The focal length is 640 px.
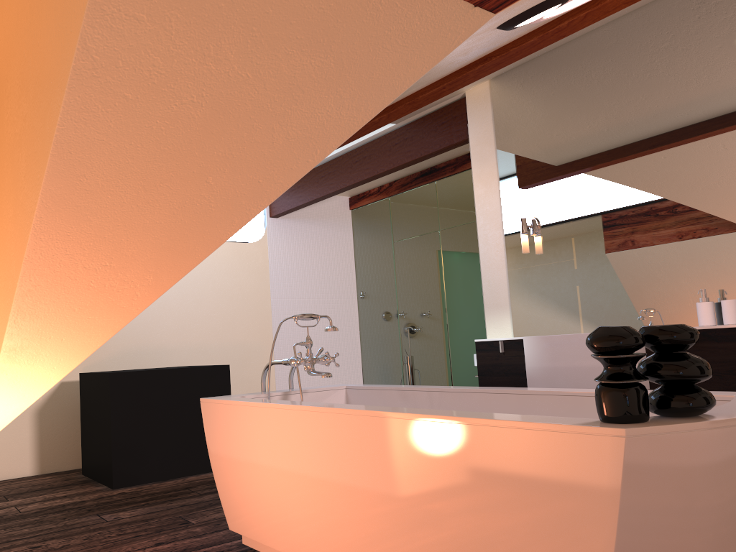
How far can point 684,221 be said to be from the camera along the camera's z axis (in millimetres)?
3102

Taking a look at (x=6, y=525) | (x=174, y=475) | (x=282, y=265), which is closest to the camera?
(x=6, y=525)

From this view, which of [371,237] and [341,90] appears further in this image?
[371,237]

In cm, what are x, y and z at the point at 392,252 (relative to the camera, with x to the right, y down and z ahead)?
(25, -50, 650)

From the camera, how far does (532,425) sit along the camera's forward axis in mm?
1437

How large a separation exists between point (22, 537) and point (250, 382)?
119 inches

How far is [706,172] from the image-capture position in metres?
3.03

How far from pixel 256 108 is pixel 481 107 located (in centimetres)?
310

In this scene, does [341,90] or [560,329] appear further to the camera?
[560,329]

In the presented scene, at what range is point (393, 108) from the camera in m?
3.27

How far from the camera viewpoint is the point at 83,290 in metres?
1.68

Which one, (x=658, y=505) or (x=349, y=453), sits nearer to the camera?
(x=658, y=505)

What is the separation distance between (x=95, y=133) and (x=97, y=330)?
2.49 ft

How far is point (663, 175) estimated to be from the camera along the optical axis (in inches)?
126

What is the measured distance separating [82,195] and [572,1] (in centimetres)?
165

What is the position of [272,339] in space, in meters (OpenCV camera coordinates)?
(-0.95, 0.38, 6.28)

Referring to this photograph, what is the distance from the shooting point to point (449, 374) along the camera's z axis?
5863 mm

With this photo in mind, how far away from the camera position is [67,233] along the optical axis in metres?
1.49

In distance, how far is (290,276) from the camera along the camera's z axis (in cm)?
649

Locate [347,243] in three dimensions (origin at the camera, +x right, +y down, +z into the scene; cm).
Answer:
(-22, -64, 699)

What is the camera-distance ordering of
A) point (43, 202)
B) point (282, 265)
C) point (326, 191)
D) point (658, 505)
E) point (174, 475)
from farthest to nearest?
point (282, 265) > point (326, 191) > point (174, 475) > point (43, 202) > point (658, 505)

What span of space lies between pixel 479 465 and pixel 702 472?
1.62 ft

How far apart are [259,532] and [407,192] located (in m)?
4.36
